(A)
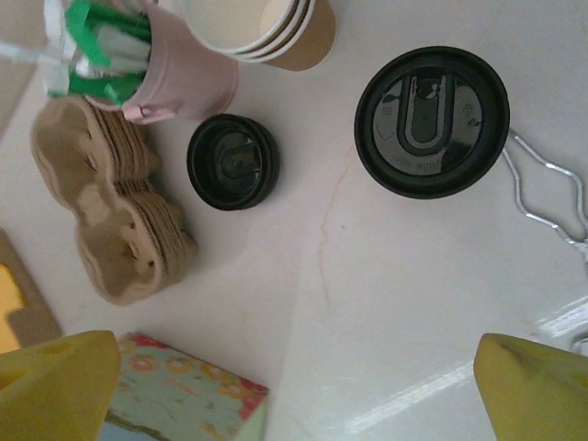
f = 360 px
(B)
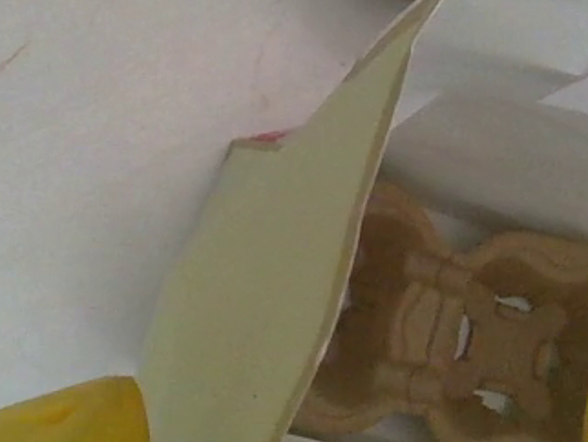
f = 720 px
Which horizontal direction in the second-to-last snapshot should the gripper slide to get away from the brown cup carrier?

right

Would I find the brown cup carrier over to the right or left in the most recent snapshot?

right

